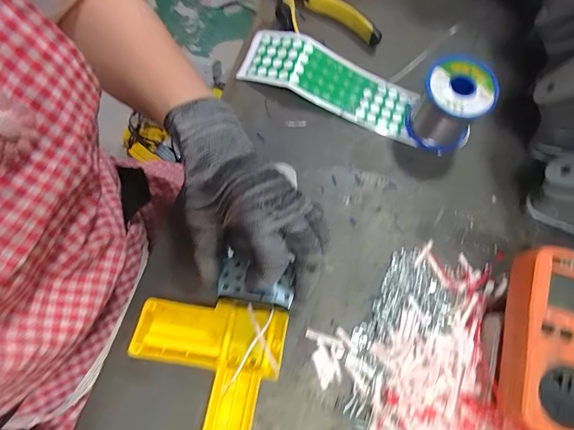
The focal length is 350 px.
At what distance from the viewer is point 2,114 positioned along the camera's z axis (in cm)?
19.4

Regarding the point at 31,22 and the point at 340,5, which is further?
the point at 340,5

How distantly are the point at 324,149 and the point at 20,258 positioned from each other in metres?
0.262

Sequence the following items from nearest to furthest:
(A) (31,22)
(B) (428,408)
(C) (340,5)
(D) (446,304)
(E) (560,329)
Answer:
(A) (31,22)
(E) (560,329)
(B) (428,408)
(D) (446,304)
(C) (340,5)

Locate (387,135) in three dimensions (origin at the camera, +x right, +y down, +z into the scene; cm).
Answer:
(10.9, -8.5, 37.1)

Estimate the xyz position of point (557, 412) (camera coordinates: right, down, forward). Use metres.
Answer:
(0.182, 0.134, 0.221)

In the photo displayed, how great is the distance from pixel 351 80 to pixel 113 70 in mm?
231

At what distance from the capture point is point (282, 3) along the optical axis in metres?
0.405

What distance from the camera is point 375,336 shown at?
0.965 ft

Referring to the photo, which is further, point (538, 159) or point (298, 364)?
point (538, 159)

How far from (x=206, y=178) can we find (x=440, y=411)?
252 millimetres

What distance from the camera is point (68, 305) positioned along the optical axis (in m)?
0.256

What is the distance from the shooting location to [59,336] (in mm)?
240

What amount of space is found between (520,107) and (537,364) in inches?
11.84

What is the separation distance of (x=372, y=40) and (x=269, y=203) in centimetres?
26.8

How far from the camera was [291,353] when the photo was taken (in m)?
0.293

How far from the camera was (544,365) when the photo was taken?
0.228 metres

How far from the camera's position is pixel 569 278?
0.805 ft

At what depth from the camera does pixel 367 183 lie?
0.349 meters

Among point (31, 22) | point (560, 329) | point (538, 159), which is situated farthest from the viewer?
point (538, 159)

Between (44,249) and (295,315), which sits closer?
(44,249)

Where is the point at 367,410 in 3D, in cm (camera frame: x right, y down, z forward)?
(6.6, 16.1, 27.7)

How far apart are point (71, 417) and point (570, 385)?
1.308 feet
